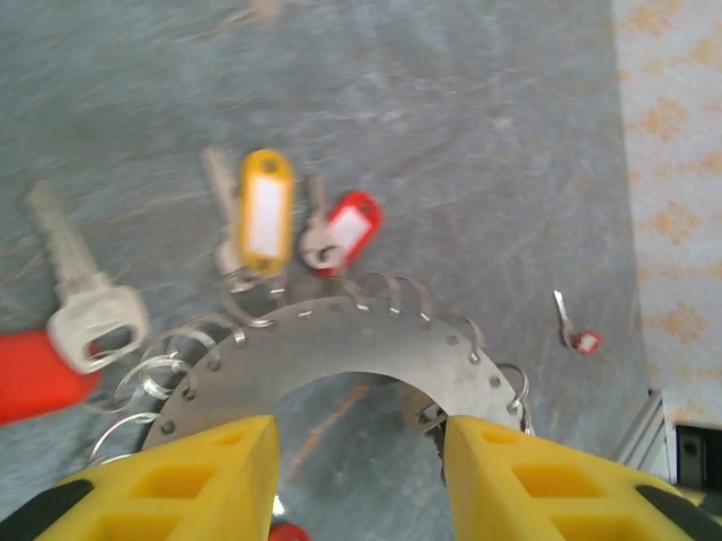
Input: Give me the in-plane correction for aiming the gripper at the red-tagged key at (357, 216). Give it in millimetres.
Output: 2 mm left, 6 mm up
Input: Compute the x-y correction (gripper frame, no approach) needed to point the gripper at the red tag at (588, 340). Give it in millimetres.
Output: 209 mm right, 163 mm down
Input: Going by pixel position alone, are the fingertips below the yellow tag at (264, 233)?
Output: yes
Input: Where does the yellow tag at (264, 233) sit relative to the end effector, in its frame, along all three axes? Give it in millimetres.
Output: 37 mm left, 12 mm up, 88 mm forward
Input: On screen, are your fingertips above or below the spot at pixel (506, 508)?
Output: above
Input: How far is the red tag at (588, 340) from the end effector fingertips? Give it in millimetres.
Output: 380 mm
